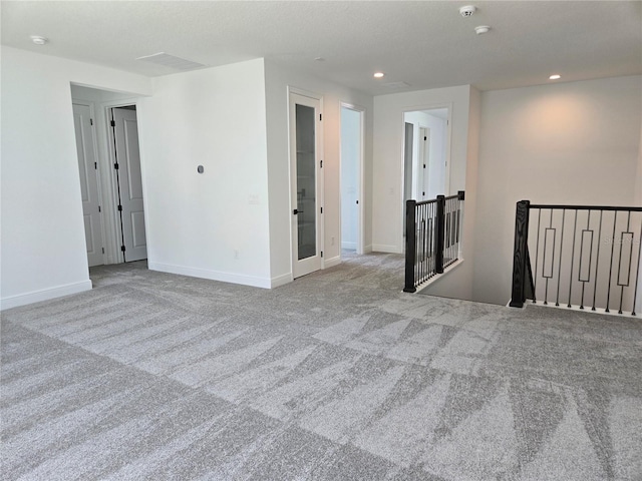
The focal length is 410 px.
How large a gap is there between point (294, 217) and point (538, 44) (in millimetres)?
3282

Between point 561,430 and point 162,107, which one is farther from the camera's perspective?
point 162,107

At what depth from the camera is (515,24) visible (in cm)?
362

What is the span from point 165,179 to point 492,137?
520cm

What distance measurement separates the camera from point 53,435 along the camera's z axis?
2.24 metres

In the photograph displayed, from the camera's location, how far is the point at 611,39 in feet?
13.5

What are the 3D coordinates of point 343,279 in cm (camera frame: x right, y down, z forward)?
(30, 51, 549)

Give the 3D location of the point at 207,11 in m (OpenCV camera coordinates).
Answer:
(-0.89, -1.80, 3.25)

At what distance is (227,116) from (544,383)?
4.27 m

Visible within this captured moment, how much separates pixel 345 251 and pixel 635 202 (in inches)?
173

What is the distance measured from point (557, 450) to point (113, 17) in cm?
426

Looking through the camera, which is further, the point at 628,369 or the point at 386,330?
the point at 386,330

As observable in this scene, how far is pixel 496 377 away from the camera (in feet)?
9.15

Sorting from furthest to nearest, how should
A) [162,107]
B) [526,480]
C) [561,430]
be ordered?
1. [162,107]
2. [561,430]
3. [526,480]

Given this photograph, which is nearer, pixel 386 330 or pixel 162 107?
pixel 386 330

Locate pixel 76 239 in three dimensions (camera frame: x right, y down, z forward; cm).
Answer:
(-293, -1, 498)

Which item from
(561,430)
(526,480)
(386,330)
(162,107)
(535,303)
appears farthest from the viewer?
(162,107)

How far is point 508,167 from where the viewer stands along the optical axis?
6.80 m

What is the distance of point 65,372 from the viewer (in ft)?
9.72

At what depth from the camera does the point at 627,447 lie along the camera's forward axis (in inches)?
81.7

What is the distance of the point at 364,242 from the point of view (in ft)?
23.7

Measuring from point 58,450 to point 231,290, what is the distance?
2960 mm

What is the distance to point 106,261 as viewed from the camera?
21.8 feet
